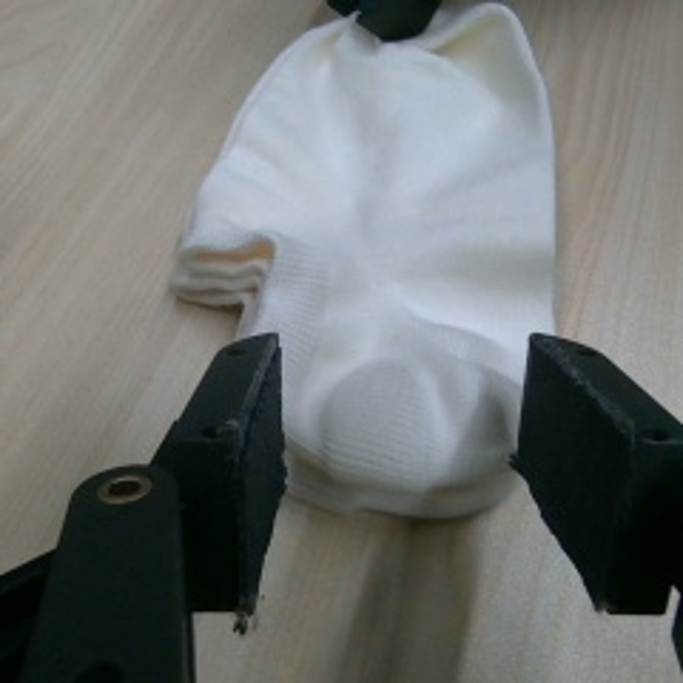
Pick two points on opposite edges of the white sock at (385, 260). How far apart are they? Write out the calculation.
Physical span ≈ 9.0 cm
Endpoints: (177, 260), (553, 260)
Span in pixels = 553 - 177 = 376 px
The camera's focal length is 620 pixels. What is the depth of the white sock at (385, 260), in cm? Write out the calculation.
Distance = focal length × physical span / span in pixels = 620 × 9.0 / 376 = 14.8 cm
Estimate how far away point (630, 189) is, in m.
0.17
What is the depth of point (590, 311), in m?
0.15
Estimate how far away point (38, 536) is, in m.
0.12
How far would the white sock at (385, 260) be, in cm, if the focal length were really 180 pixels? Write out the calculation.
Distance = focal length × physical span / span in pixels = 180 × 9.0 / 376 = 4.3 cm
